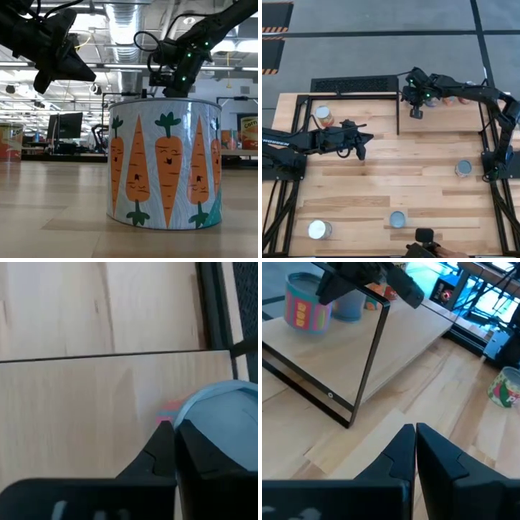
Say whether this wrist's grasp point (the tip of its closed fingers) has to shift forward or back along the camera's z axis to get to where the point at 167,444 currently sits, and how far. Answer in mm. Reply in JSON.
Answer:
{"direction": "back", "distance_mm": 31}

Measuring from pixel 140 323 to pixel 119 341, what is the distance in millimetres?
29

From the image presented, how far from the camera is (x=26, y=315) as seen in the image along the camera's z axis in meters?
0.214

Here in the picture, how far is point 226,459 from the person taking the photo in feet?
0.216

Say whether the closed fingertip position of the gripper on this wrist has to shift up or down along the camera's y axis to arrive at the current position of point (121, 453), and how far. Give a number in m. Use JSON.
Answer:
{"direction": "down", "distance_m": 0.026}

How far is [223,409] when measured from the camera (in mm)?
113

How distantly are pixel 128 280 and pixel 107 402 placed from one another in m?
0.136

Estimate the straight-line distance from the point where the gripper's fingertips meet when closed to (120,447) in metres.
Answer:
0.069

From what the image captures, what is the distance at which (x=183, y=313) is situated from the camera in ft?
0.783

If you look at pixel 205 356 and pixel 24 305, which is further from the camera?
pixel 24 305

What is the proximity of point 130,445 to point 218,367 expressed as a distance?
96 millimetres

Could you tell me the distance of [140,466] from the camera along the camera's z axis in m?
0.064

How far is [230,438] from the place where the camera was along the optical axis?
11.2cm

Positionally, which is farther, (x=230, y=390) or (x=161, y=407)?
(x=161, y=407)

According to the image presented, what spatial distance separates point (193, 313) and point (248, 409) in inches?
6.19

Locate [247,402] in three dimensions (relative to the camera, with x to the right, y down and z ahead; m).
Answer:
(0.060, 0.006, 0.113)

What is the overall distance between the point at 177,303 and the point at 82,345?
0.353 feet

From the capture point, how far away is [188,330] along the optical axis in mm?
238

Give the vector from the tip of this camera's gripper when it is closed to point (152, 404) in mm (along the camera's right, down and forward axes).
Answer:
(-1, -9, 68)

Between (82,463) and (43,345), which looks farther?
(43,345)

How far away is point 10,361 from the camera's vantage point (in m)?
0.208

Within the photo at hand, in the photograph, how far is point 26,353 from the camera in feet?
0.689

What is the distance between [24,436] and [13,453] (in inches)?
0.51

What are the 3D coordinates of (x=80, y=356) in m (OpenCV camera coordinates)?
(-0.044, -0.032, 0.218)

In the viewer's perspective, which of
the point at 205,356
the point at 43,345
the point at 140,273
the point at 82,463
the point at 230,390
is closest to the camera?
the point at 230,390

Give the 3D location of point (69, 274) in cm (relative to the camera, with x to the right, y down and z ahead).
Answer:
(-5.6, -11.0, 22.4)

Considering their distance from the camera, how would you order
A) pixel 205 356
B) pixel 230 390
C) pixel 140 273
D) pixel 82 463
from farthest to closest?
pixel 140 273, pixel 205 356, pixel 82 463, pixel 230 390
